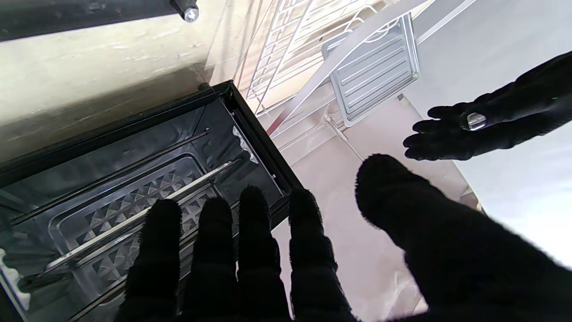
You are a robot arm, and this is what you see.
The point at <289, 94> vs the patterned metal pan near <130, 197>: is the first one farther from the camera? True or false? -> True
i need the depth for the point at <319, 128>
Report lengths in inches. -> 29.0 in
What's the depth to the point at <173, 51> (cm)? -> 21.9 cm
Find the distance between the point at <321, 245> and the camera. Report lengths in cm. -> 10.8 cm
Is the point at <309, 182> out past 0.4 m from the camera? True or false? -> True
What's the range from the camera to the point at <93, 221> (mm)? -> 321 mm
